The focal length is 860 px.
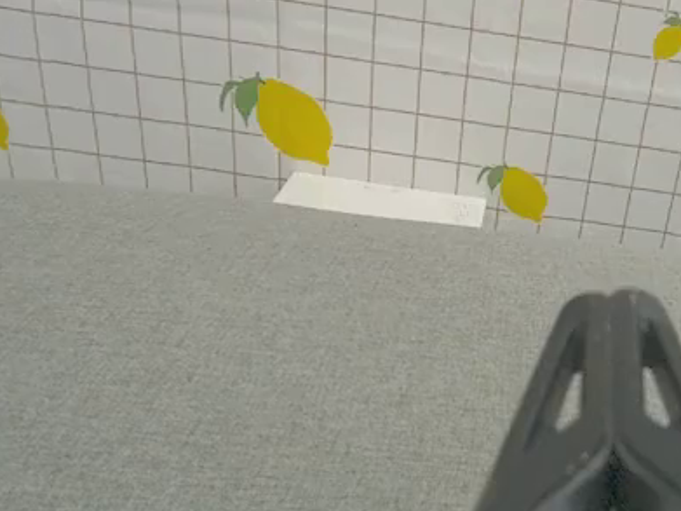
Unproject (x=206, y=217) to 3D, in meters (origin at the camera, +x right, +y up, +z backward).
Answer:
(-0.065, 0.020, -0.465)

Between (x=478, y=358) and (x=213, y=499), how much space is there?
0.115m

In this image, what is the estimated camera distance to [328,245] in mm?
436

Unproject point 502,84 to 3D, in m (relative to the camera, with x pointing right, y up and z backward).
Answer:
(0.169, 0.185, -0.907)

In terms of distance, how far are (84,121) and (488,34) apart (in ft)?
1.506

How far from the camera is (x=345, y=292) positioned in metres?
0.393

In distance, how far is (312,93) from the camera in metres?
0.963

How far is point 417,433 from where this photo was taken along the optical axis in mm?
305

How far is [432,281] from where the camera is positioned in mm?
401

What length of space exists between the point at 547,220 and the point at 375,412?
0.694m

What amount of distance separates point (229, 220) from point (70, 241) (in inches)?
2.80

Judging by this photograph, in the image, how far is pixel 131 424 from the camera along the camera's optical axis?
0.320 meters

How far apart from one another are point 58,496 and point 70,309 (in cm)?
11.2

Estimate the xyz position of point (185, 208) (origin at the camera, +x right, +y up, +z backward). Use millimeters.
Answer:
(-77, 25, -476)

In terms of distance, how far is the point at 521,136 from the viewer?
3.050 feet

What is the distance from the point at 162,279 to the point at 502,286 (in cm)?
15.0

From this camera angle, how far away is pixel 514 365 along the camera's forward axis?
340 mm

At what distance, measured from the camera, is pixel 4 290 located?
1.338 feet
